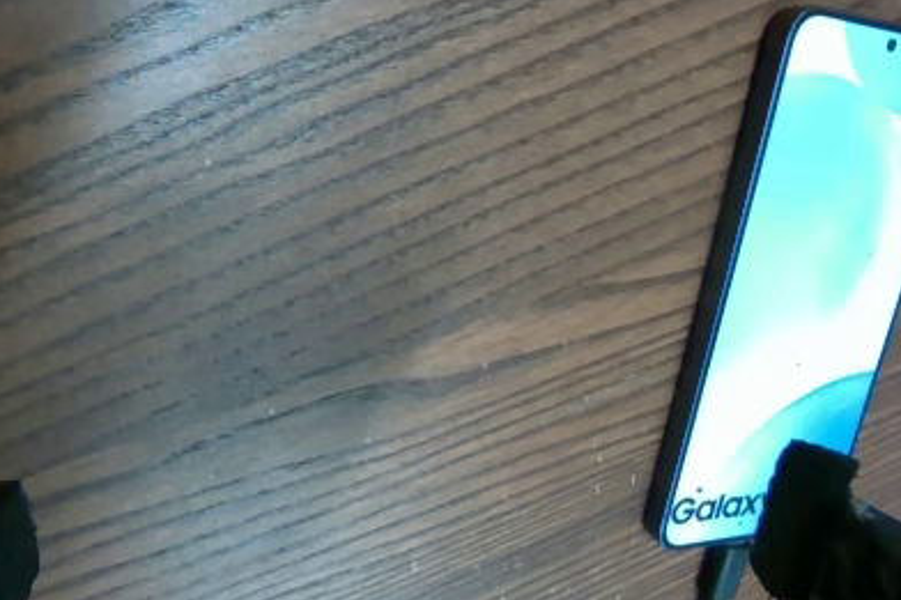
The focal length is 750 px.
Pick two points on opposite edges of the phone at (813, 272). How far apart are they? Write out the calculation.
True size ~ 15.6 cm
Endpoints: (747, 539), (876, 22)
Apparent size = sqrt((876 - 747)**2 + (539 - 22)**2) = 533 px
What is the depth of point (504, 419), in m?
0.195
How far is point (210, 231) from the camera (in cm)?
15.3
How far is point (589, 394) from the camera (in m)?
0.204
